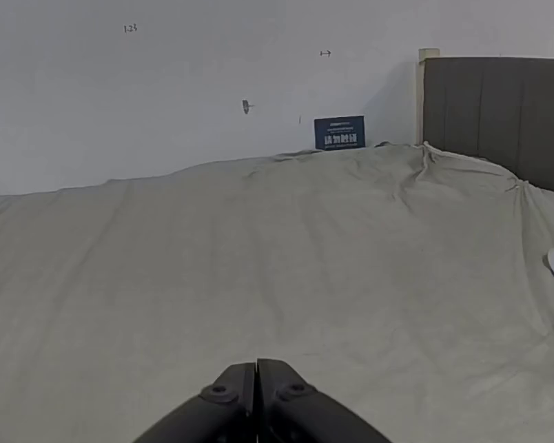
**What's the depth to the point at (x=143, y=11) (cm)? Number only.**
102.3

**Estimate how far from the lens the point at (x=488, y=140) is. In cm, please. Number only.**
87.4

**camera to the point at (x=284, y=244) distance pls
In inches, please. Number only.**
25.2

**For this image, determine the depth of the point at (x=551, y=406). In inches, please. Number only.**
11.4

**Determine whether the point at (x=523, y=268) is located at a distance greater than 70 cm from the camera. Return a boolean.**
False

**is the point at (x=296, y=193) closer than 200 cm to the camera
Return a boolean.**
True

